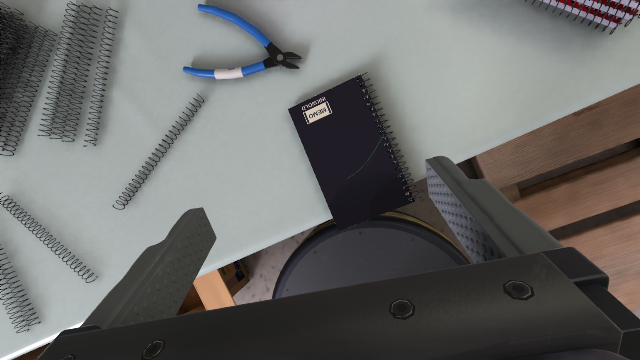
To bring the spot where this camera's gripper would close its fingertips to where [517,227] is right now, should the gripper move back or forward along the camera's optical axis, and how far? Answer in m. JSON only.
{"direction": "back", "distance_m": 0.068}

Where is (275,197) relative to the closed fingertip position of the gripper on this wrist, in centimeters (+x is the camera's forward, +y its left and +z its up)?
(15.6, 4.2, -0.7)

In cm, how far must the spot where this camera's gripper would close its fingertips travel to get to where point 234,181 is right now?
18.3

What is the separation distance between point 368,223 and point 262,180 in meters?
0.531

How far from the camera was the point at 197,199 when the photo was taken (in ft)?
1.065

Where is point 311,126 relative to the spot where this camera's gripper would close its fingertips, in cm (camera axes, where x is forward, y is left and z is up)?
(14.1, 0.5, 6.1)

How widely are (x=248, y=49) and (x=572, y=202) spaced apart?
93.7 cm

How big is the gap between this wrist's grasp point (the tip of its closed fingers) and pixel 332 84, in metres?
0.178

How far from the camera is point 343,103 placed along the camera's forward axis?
0.290 m

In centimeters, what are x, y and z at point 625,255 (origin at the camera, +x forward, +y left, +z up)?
(82.1, -80.6, -19.9)

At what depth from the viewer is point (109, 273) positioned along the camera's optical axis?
343mm

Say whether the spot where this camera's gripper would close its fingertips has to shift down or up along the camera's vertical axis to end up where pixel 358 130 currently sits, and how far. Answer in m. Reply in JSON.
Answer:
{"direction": "up", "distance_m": 0.056}

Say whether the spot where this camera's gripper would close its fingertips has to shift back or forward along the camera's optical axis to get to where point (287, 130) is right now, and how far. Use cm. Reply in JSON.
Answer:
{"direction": "forward", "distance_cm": 15.2}

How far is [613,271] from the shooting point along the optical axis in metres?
0.826

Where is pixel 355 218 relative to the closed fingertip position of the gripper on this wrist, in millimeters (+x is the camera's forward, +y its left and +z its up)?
(136, -36, -26)

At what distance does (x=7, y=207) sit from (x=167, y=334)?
434 mm

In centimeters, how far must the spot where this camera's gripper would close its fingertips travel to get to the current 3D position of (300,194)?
15.3

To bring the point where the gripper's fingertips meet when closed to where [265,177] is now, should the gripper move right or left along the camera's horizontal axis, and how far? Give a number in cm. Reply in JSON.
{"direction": "left", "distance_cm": 5.2}

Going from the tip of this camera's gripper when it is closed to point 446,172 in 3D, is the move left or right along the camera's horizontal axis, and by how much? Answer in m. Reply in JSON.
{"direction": "right", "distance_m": 0.055}

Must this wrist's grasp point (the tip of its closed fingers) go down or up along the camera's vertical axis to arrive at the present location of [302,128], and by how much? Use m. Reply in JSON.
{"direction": "up", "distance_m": 0.060}
